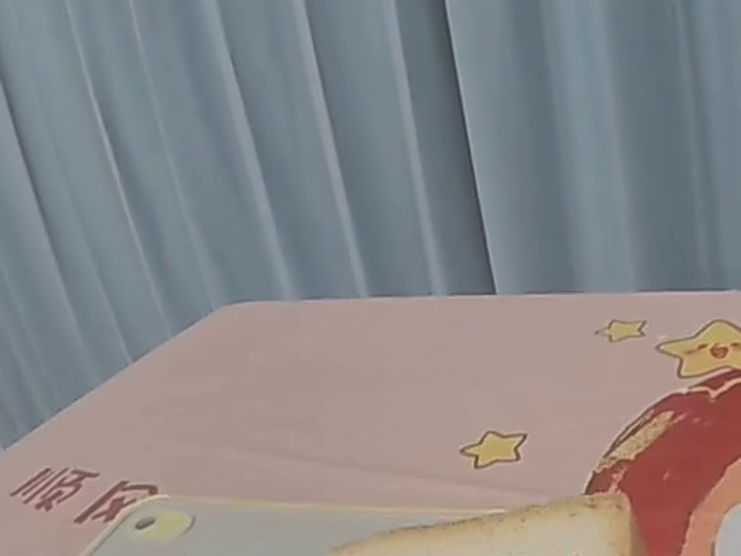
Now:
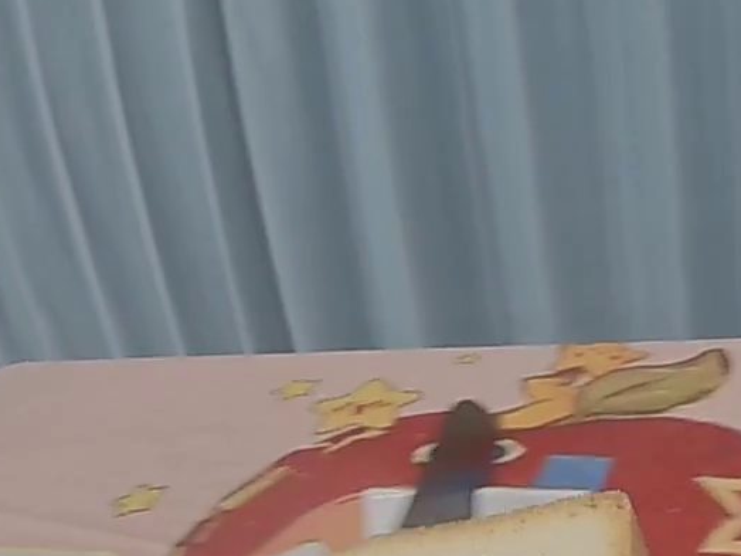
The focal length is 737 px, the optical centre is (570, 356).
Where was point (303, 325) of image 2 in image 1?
[508, 272]
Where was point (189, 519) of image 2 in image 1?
[578, 471]
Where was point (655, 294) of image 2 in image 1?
out of view
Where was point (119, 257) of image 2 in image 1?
[299, 202]
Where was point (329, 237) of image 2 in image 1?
[540, 183]
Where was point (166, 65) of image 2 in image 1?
[365, 0]
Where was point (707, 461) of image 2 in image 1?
out of view
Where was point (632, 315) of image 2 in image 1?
out of view
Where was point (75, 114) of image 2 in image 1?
[256, 53]
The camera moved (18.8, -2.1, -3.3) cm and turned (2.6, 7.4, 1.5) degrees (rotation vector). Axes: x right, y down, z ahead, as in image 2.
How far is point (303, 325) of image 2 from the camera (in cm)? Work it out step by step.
Same point in image 1: (508, 272)
Lens distortion: too large to triangulate
Depth by eye ~ 117.0 cm
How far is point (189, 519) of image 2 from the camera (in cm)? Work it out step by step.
Same point in image 1: (578, 471)
Lens distortion: too large to triangulate
Depth by eye ~ 40.9 cm
